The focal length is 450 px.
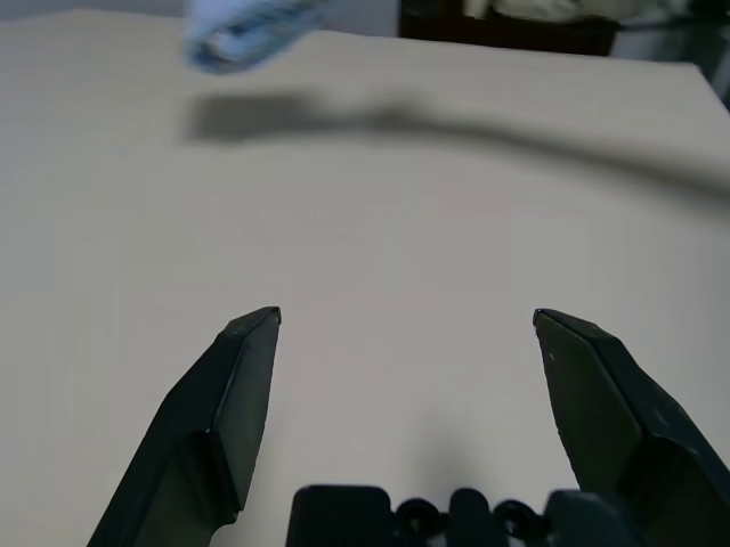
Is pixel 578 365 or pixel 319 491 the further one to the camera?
pixel 578 365

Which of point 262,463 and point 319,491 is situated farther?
point 262,463

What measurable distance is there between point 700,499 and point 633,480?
0.035ft

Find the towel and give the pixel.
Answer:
(245, 29)

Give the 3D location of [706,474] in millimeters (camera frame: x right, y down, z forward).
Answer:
(49, 28, 64)

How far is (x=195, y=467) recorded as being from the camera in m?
0.078

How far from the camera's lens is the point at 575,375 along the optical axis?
96mm

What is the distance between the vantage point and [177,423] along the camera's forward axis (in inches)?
3.04

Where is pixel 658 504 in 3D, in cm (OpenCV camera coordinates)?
(4.7, 3.7, 7.2)

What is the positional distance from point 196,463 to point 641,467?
74 millimetres

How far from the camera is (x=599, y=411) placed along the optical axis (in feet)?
0.277

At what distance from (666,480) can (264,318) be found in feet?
0.286

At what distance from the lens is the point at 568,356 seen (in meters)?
0.100

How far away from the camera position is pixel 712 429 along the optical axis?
0.609 feet

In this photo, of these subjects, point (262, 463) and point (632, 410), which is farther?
point (262, 463)

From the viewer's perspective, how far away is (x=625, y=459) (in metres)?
0.075

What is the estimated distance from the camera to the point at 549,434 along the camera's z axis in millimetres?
182
